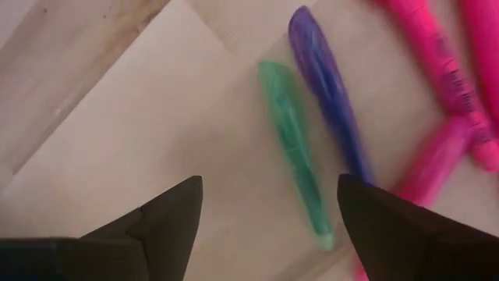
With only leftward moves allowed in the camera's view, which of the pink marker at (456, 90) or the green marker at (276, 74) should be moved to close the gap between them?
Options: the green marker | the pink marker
the pink marker
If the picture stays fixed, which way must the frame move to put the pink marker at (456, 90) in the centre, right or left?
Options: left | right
right
